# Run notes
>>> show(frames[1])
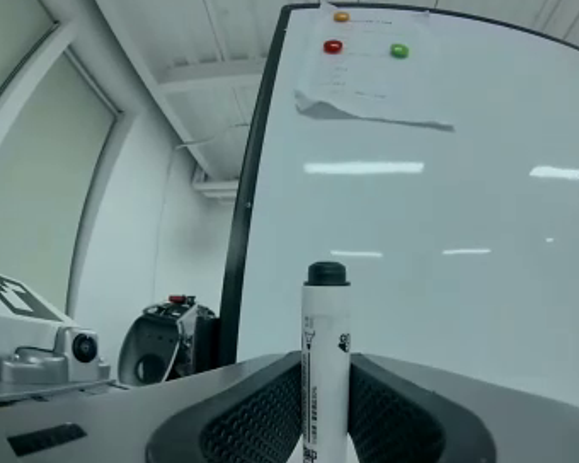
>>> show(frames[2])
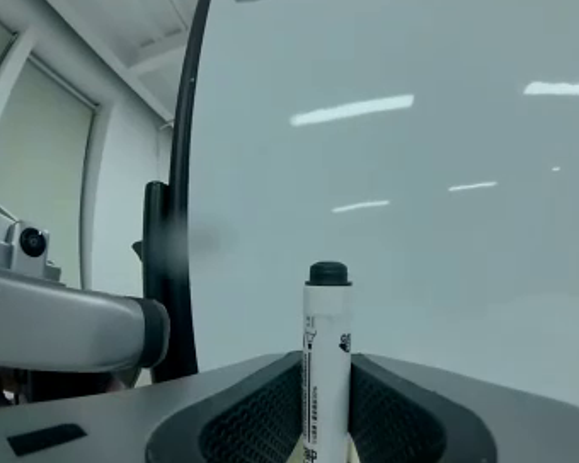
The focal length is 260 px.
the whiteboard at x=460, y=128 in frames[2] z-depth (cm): 16.8
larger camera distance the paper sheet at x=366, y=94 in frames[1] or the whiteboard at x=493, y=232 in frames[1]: paper sheet
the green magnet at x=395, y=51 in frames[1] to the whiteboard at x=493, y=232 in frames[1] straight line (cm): 28.3
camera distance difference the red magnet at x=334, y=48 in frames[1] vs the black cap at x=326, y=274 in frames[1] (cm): 22.4
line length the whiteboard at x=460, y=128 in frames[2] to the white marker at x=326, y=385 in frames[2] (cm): 20.2
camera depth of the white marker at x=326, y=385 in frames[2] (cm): 9.2
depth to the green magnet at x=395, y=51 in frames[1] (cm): 30.2
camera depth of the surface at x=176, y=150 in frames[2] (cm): 21.3
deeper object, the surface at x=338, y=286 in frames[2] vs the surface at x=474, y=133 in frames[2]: surface at x=474, y=133 in frames[2]
